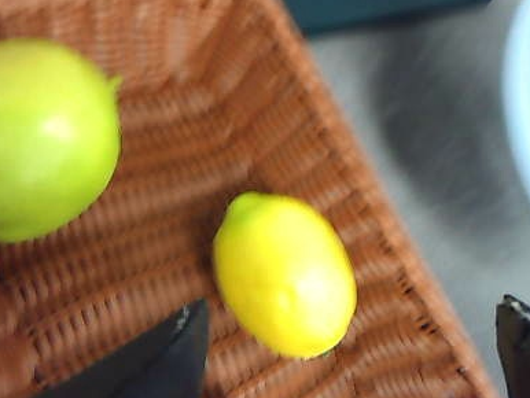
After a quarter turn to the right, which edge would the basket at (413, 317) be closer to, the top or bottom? bottom
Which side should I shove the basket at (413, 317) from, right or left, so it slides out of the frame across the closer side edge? left
